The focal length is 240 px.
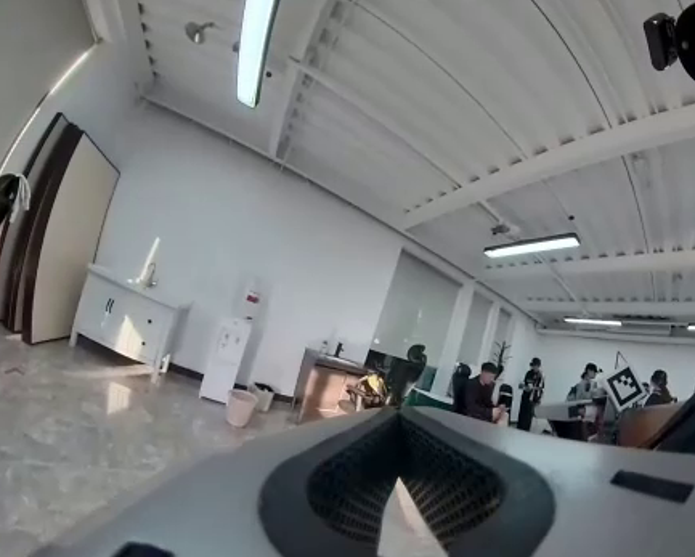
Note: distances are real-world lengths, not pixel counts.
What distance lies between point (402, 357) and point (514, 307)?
2.976m

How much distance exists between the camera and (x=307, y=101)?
2114 millimetres

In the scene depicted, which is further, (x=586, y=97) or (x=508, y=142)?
(x=508, y=142)

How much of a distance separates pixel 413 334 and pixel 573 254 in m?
2.762

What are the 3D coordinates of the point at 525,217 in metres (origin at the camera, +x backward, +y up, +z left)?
(-2.303, 0.754, -2.039)

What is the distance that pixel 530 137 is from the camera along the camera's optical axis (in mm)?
1422

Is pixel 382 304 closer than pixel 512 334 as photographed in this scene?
Yes

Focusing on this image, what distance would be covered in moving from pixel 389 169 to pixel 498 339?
4137 mm

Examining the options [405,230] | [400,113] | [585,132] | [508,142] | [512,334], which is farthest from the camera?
[512,334]

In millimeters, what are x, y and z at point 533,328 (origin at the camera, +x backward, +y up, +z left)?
(-4617, -1180, -4400)

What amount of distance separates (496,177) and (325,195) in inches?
86.51

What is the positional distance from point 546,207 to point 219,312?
3850mm

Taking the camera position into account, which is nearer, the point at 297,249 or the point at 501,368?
the point at 297,249

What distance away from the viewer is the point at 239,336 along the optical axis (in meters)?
2.415

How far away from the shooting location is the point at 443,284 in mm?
4157

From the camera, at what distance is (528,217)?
2278 mm

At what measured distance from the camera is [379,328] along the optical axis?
3602 mm

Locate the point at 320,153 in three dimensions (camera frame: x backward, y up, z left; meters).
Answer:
(-2.848, 1.531, 0.371)

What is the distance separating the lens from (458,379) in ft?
9.035

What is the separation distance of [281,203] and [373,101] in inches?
67.36

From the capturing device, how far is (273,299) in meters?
2.994

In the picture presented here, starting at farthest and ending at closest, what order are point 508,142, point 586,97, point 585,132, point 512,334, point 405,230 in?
point 512,334 > point 405,230 > point 508,142 > point 585,132 > point 586,97

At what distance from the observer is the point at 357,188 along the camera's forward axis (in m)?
3.267
